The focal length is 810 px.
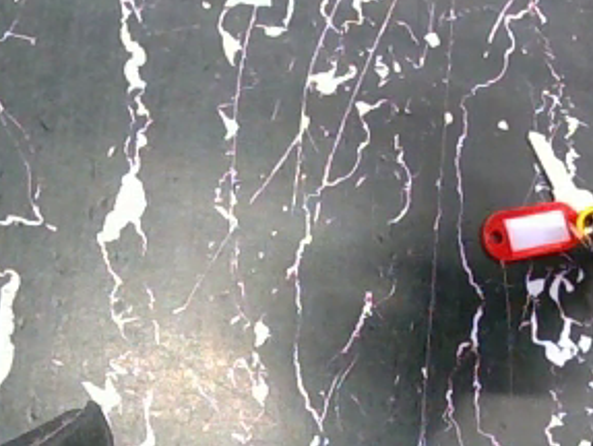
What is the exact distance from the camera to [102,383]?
291 mm

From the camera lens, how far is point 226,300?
31.1 centimetres

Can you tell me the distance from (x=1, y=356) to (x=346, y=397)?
0.416 ft

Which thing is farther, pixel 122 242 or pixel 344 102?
pixel 344 102

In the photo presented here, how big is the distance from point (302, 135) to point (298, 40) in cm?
4.1

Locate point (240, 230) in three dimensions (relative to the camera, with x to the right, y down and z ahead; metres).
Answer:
(-0.021, 0.004, 0.320)

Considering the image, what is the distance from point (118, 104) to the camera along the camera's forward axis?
1.053 ft

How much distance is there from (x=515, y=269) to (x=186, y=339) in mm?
145

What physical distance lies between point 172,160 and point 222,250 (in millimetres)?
40

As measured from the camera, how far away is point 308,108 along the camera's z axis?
0.342 meters

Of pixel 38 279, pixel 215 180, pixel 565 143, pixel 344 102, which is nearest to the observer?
pixel 38 279

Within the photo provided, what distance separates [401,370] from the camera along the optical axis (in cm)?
32.2

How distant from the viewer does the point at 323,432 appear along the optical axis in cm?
30.7

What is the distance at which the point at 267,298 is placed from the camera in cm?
31.5

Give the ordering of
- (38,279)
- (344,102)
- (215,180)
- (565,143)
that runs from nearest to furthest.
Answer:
1. (38,279)
2. (215,180)
3. (344,102)
4. (565,143)

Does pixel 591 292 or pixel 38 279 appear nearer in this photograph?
pixel 38 279

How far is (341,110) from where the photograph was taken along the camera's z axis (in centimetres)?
34.5

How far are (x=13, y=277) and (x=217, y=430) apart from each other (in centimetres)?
9.1

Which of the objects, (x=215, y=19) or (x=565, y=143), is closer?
(x=215, y=19)

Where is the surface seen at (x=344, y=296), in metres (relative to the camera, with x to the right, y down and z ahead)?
(0.019, 0.030, 0.324)

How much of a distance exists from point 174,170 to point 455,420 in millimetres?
150

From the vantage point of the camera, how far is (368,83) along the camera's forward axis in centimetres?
35.2

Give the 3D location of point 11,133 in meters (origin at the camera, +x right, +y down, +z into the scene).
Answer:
(-0.103, -0.031, 0.307)
